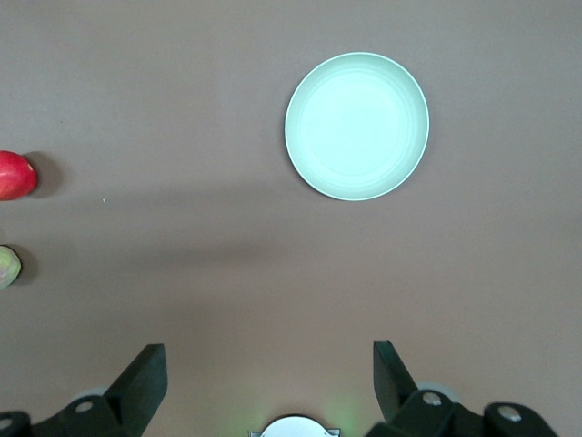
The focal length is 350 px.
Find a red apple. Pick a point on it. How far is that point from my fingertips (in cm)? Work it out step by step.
Where the fingertips would meet: at (270, 348), depth ≈ 16.4 cm
Red apple: at (19, 177), depth ≈ 53.3 cm
Ahead = object depth - fingertip depth = 53.3 - 16.4 = 36.9 cm
Right of the fingertips ≈ -40.8 cm
Down from the fingertips ≈ -12.4 cm
Straight-line distance = sqrt(ahead^2 + right^2 + down^2) = sqrt(36.9^2 + (-40.8)^2 + (-12.4)^2) = 56.4 cm
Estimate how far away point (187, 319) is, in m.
0.644
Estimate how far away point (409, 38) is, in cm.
52.9
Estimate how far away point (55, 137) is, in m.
0.569
